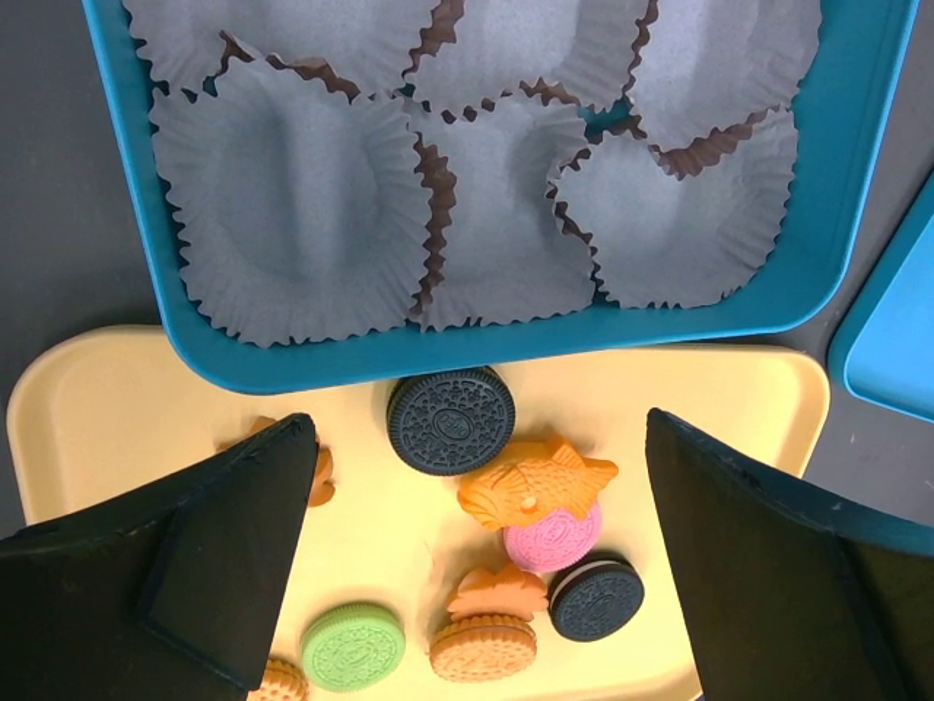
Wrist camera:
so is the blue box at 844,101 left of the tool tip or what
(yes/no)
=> no
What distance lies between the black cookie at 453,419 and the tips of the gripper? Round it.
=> 2 inches
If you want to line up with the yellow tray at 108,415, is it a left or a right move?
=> left
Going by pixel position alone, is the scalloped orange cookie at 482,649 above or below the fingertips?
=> below
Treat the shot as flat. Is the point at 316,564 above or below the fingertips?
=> below
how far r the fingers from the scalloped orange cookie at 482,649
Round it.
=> 6 inches
